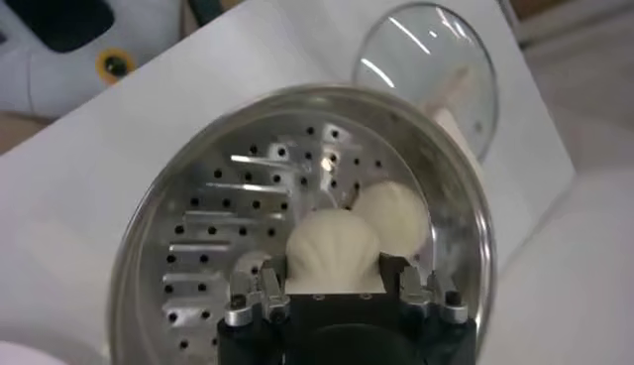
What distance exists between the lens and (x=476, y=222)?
0.293 meters

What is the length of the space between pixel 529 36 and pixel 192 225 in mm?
1398

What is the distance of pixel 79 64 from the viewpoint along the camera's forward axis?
2.498ft

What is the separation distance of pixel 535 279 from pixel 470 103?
32.6 cm

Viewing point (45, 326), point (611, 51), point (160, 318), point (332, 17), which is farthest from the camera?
point (611, 51)

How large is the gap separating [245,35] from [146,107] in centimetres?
15.2

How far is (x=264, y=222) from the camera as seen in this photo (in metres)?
0.279

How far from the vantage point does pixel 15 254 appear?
1.096 feet

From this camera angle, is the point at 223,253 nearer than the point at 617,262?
Yes

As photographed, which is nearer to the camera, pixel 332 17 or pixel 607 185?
pixel 332 17

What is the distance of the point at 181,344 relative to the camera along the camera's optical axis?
0.844ft

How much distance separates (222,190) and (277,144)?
6.0 cm

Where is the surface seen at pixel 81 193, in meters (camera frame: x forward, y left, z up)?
(0.354, 0.261, -0.006)

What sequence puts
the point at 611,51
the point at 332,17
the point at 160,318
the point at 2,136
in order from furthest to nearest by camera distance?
1. the point at 611,51
2. the point at 2,136
3. the point at 332,17
4. the point at 160,318

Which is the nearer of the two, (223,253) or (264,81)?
(223,253)

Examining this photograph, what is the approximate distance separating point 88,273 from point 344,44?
17.11 inches

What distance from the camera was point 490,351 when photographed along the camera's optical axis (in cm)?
51.3

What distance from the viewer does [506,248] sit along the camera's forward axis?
1.980 feet

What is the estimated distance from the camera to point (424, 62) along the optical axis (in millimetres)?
525

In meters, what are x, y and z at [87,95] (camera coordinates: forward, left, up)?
(0.777, 0.558, 0.223)

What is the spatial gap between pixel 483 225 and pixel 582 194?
1.689 ft

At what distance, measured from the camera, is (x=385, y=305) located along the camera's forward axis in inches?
6.10

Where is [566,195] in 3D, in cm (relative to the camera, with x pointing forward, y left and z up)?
(66.1, -50.5, -1.5)
